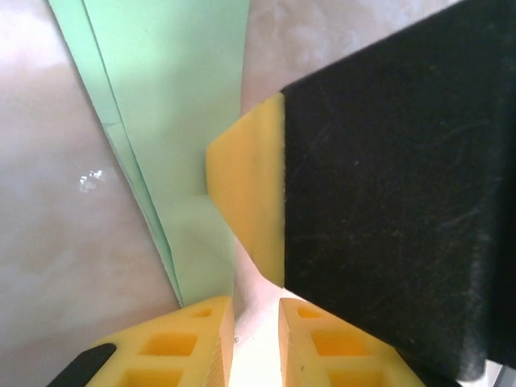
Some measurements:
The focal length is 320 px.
> Under 5 cm from my fingertips to the mint-green paper sheet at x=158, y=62? Reply YES or NO.
NO
